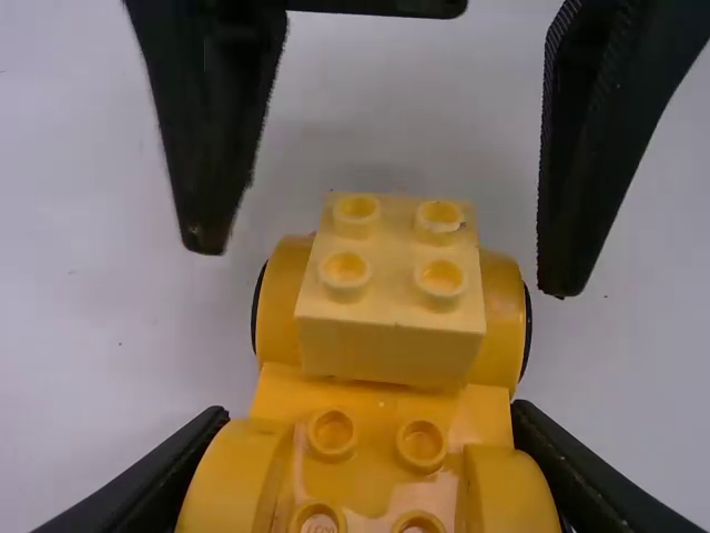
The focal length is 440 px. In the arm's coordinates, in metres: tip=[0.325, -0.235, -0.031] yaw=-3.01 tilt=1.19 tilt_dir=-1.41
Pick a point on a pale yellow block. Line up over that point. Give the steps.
Pale yellow block: pixel (388, 292)
Spot straight below the gripper: (366, 428)
Gap right in the image ≈ 0.006 m
Gap up in the image ≈ 0.009 m
Image right, in the arm's axes = (cos(yaw), sin(yaw)) = (cos(-3.01), sin(-3.01)) = (-0.991, -0.131)
Image up, in the arm's axes = (-sin(yaw), cos(yaw)) = (0.131, -0.991)
Move = gap right × image right + gap up × image up = 0.006 × (-0.991, -0.131) + 0.009 × (0.131, -0.991) = (-0.005, -0.010) m
New position = tip + move = (0.325, -0.235) + (-0.005, -0.010) = (0.320, -0.245) m
Distance to move = √((-0.005)² + (-0.010)²) = 0.011 m
Lined up before the move (within 0.02 m)? 0.011 < 0.02, so yes
